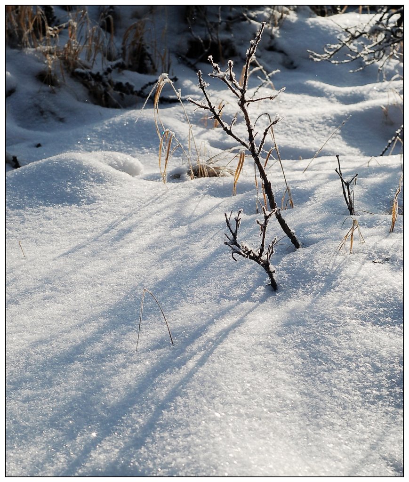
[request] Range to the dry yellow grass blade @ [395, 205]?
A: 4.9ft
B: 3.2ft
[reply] A
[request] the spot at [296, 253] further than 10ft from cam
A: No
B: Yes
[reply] A
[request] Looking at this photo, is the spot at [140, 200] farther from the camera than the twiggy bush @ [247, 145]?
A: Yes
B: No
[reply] A
